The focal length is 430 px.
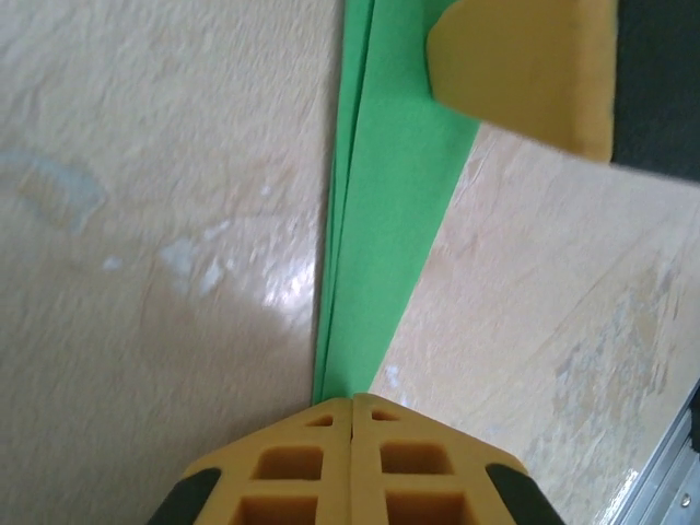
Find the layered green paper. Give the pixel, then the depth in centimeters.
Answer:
(383, 219), 8.9 centimeters

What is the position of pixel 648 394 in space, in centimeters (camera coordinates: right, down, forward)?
(15.5, 6.9, 21.5)

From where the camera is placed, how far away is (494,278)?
0.118 meters

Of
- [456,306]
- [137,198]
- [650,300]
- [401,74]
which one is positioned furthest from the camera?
[650,300]

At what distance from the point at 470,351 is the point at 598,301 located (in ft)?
0.242

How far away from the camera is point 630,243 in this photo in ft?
0.546

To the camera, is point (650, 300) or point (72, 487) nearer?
point (72, 487)

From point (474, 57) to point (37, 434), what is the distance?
93 mm

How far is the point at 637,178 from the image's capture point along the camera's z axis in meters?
0.158

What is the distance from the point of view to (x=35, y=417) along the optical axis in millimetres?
60

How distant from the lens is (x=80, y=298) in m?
0.061

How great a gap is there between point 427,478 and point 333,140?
5.8 cm

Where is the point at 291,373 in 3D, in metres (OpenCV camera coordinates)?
(-0.011, 0.023, 0.085)

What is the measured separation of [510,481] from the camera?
5.9 cm

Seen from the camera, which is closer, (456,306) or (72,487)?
(72,487)

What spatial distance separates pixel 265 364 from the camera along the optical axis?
8.1cm

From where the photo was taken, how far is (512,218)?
0.117 m

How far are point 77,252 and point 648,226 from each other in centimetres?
19.8
